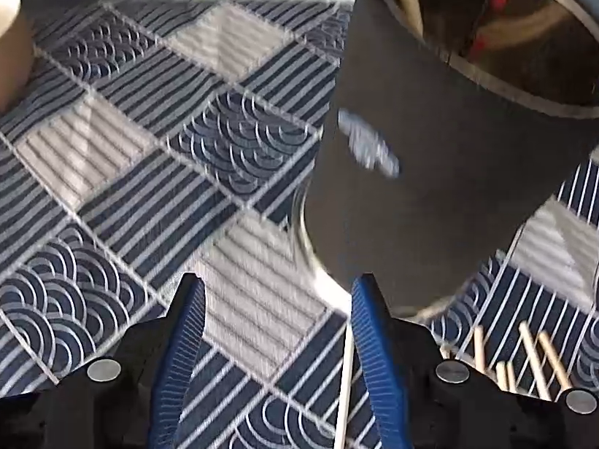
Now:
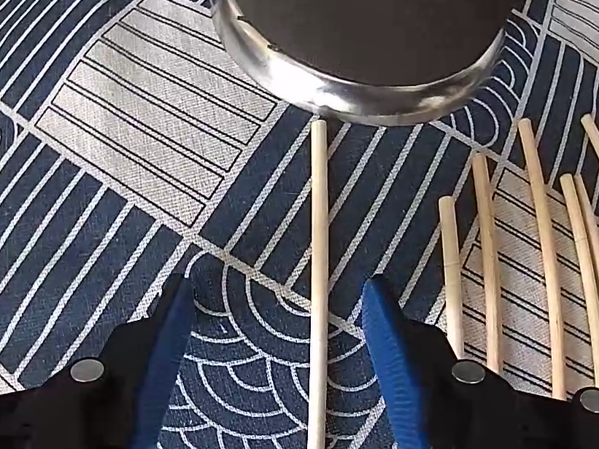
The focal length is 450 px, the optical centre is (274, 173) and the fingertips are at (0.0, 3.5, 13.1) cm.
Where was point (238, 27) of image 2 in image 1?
[305, 248]
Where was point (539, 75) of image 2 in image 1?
[496, 294]
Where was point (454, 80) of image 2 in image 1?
[442, 298]
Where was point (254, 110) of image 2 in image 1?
[312, 312]
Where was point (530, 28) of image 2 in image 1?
[497, 260]
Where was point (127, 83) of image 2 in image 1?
[230, 281]
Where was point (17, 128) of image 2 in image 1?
[147, 295]
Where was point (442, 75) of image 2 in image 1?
[437, 294]
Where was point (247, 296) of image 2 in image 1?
[299, 423]
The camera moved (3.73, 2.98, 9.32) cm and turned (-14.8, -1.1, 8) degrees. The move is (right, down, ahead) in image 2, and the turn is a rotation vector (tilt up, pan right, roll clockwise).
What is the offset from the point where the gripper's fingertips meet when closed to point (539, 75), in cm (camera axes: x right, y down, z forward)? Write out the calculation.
Same point in image 1: (496, 294)
Lens distortion: too large to triangulate
Depth by eye ≈ 15.4 cm
Right of the camera ≈ 10.6 cm
Down from the camera ≈ -3.9 cm
Offset = (right, down, depth) − fingertips = (10.6, -3.9, 15.4) − (0.0, 3.5, 13.1) = (10.6, -7.4, 2.3) cm
Is that point where the fingertips would close? no
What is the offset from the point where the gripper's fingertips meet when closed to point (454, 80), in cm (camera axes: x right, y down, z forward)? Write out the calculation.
Same point in image 1: (442, 298)
Lens distortion: too large to triangulate
Depth by eye ≈ 14.2 cm
Right of the camera ≈ 6.1 cm
Down from the camera ≈ -3.2 cm
Offset = (right, down, depth) − fingertips = (6.1, -3.2, 14.2) − (0.0, 3.5, 13.1) = (6.1, -6.7, 1.1) cm
Is that point where the fingertips would close? no
